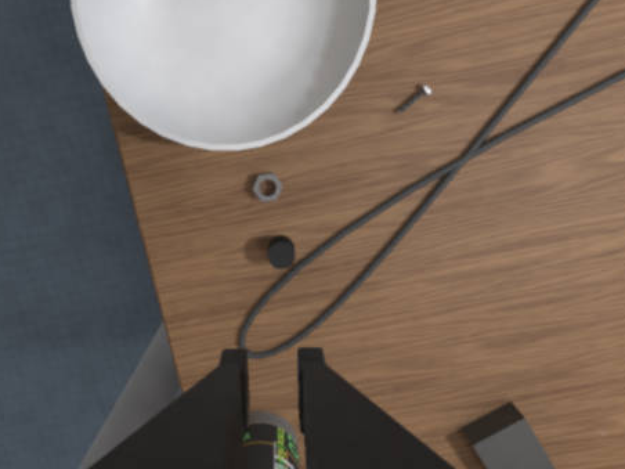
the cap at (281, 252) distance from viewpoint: 317 millimetres
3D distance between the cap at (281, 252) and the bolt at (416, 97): 122 millimetres
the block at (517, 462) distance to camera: 357 millimetres
